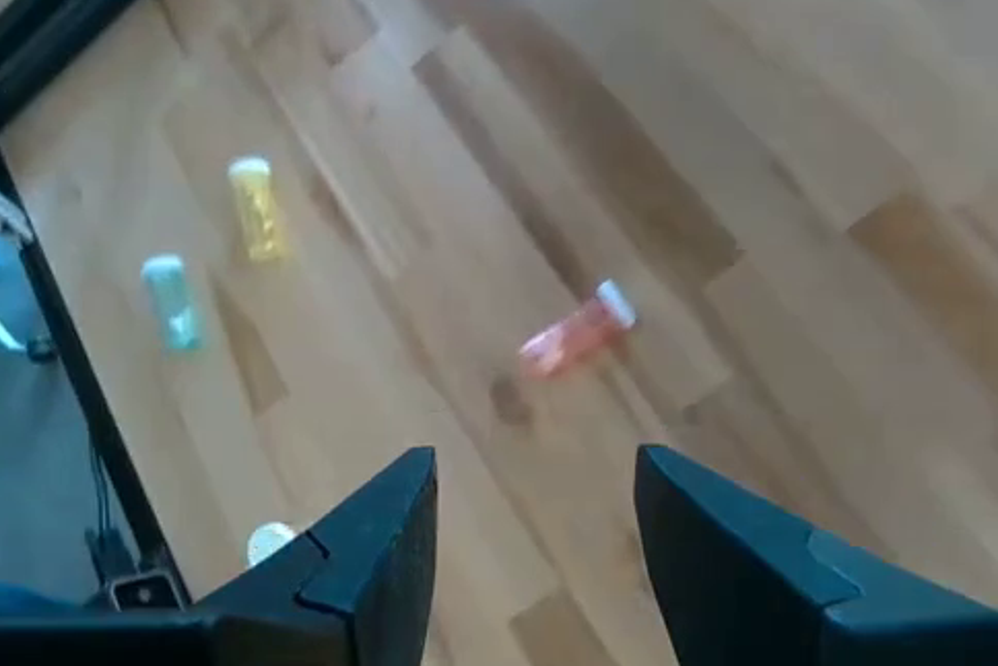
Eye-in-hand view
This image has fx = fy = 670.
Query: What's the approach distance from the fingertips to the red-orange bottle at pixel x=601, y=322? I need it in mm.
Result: Roughly 261 mm ahead of the tips.
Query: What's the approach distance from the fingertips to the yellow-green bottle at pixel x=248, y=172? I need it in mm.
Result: Roughly 367 mm ahead of the tips.
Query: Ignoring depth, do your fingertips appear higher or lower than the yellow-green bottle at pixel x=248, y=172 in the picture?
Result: In the picture, the fingertips appear lower than the yellow-green bottle at pixel x=248, y=172.
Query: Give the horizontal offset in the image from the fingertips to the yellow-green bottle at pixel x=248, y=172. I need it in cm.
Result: Roughly 17.0 cm left for the yellow-green bottle at pixel x=248, y=172.
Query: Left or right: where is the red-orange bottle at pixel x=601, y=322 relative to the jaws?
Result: Going by the photo, right.
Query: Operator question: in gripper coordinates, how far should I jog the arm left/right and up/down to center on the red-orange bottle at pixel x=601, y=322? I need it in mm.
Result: The alignment correction needed for the red-orange bottle at pixel x=601, y=322 in gripper coordinates is 54 mm right and 56 mm down.
